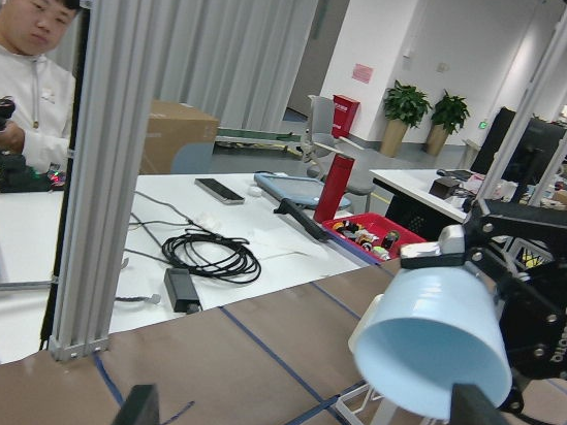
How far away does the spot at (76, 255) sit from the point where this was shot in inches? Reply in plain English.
The estimated depth of the spot at (76, 255) from the camera is 20.2 inches.

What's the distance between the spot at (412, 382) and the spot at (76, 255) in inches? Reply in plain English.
Taking depth into account, the spot at (412, 382) and the spot at (76, 255) are 14.5 inches apart.

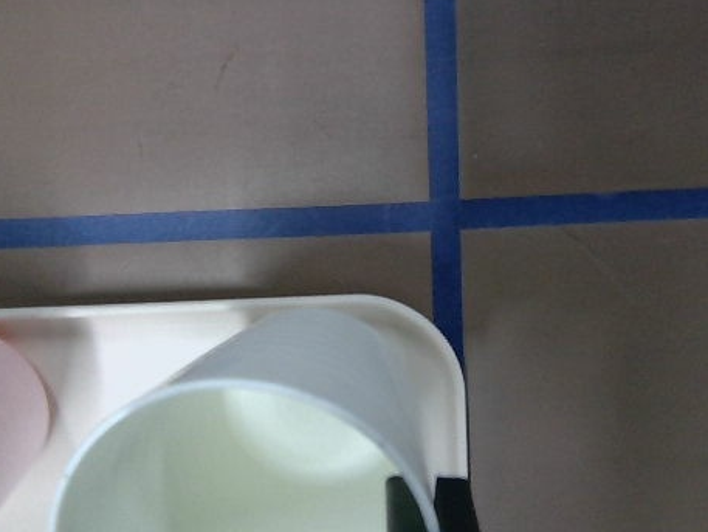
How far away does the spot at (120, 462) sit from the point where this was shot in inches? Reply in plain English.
The estimated depth of the spot at (120, 462) from the camera is 6.5 inches.

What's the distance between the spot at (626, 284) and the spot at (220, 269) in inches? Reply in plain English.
Taking depth into account, the spot at (626, 284) and the spot at (220, 269) are 5.5 inches apart.

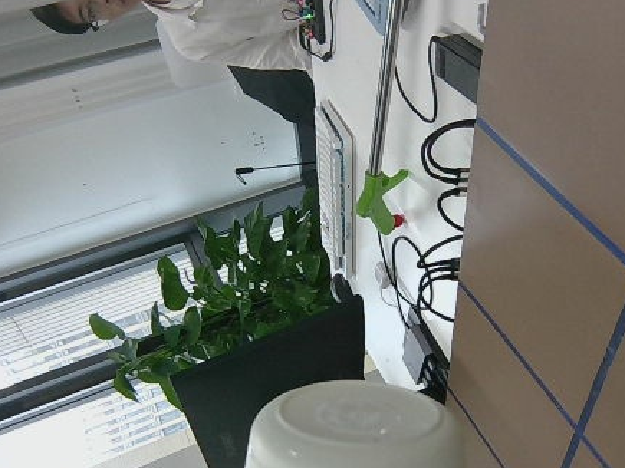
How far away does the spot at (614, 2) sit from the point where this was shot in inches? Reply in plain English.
The estimated depth of the spot at (614, 2) from the camera is 17.2 inches.

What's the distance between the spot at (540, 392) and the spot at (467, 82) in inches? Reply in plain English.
Taking depth into account, the spot at (540, 392) and the spot at (467, 82) are 13.9 inches apart.

